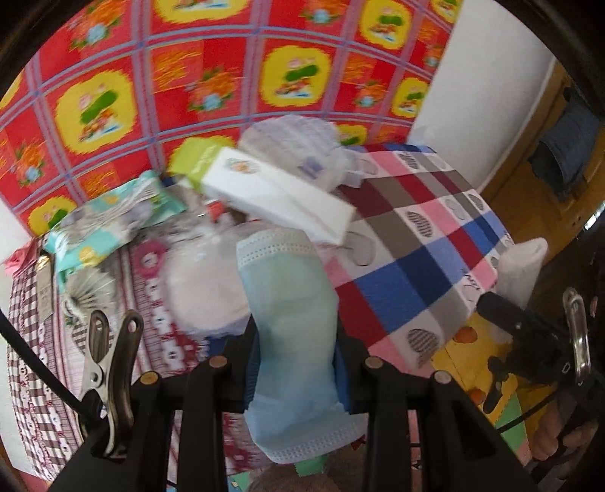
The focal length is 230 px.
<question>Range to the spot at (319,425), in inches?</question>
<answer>3.2</answer>
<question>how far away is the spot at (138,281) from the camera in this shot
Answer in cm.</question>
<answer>21.7</answer>
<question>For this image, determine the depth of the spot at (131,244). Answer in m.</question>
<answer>0.238</answer>
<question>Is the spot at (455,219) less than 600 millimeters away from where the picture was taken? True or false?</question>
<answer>true</answer>
